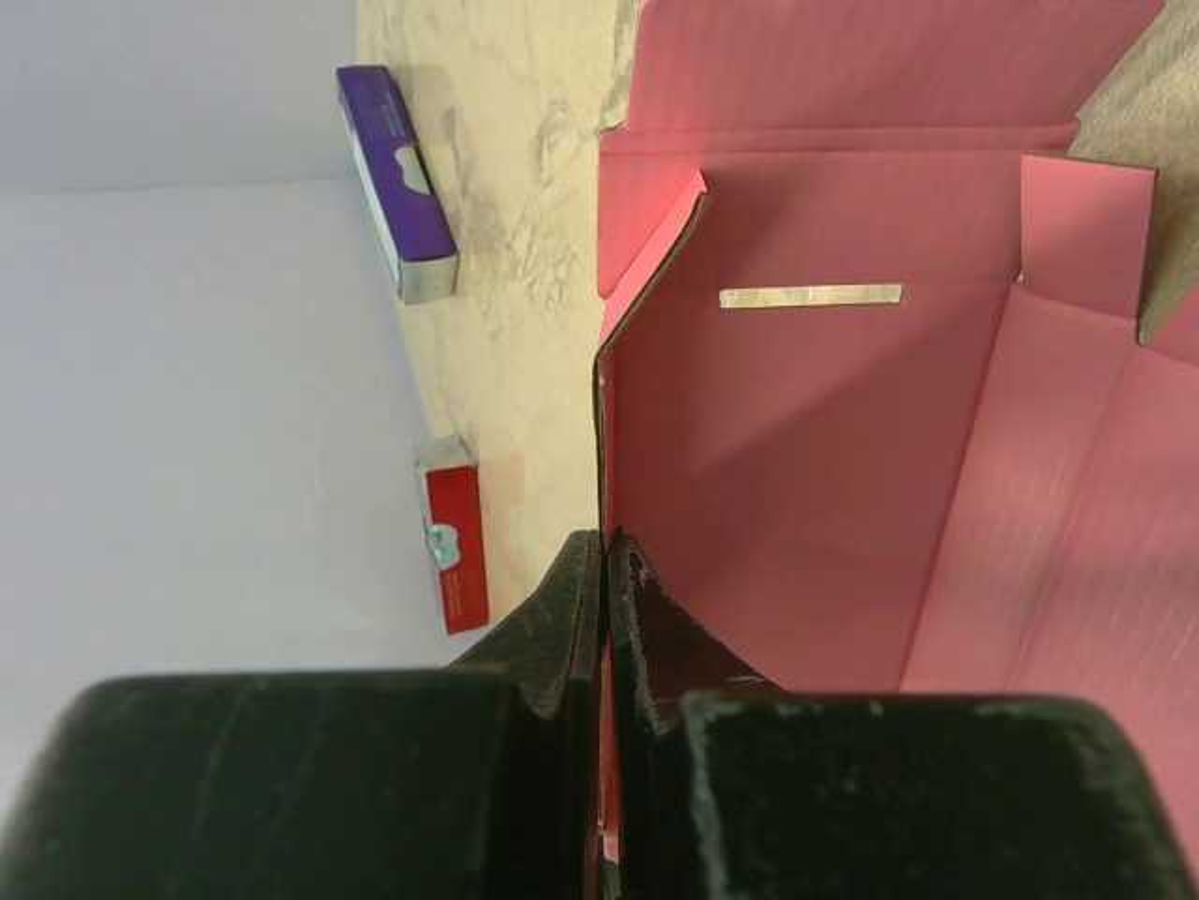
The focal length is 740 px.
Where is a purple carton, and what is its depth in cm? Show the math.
Position in the image: (409, 216)
Opposite edges: (366, 190), (423, 171)
Size in the image = √((423 − 366)² + (190 − 171)²) = 60 px
Physical size ≈ 4.2 cm
Distance from the camera = focal length × physical size / size in the image = 740 × 4.2 / 60 = 51.8 cm
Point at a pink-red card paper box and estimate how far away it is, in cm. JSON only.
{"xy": [446, 473], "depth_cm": 58.6}
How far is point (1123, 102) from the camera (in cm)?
11.1
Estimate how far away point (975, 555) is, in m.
0.149
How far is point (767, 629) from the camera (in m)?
0.159
